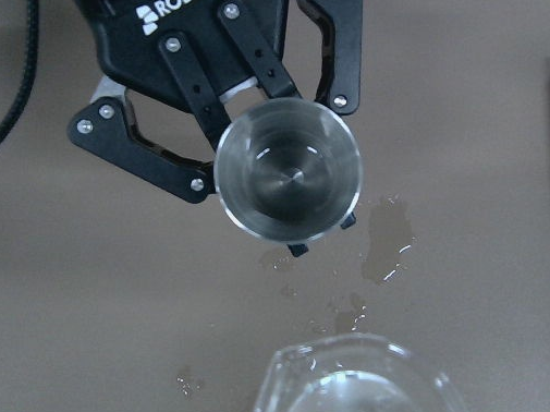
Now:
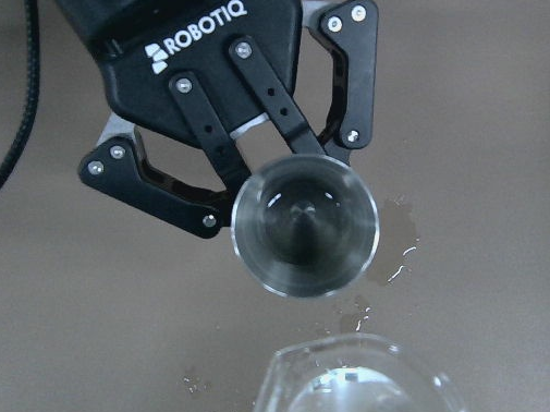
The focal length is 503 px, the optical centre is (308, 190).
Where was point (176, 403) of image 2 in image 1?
[169, 404]
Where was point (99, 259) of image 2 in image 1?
[95, 257]
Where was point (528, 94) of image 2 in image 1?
[520, 96]
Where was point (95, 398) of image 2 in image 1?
[86, 398]
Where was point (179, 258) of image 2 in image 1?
[174, 256]
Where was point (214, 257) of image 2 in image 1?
[209, 255]
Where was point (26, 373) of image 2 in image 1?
[17, 372]
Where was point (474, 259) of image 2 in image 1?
[470, 258]
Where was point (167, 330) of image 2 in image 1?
[160, 329]
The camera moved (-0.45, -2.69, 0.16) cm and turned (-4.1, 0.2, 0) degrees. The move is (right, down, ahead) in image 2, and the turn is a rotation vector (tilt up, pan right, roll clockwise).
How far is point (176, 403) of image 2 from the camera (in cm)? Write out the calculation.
Same point in image 1: (169, 404)
Lens distortion: small
Corrected for the turn = (169, 404) rotated by (4.1, -0.2, 0) degrees = (171, 363)
Parallax in y = 363 - 403 = -40 px
Pixels from centre = 363 - 190 = 173 px
Depth = (focal length * move down - pixels from centre * move ahead) / parallax = (503 * (-2.69) - 173 * 0.16) / (-40) = (-1353.07 - 27.68) / (-40) = -1380.75 / (-40) = 34.5 cm
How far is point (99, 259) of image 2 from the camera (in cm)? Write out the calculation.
Same point in image 1: (95, 257)
Lens distortion: small
Corrected for the turn = (95, 257) rotated by (4.1, -0.2, 0) degrees = (94, 221)
Parallax in y = 221 - 259 = -38 px
Pixels from centre = 221 - 190 = 31 px
Depth = (focal length * move down - pixels from centre * move ahead) / parallax = (503 * (-2.69) - 31 * 0.16) / (-38) = (-1353.07 - 4.96) / (-38) = -1358.03 / (-38) = 35.7 cm
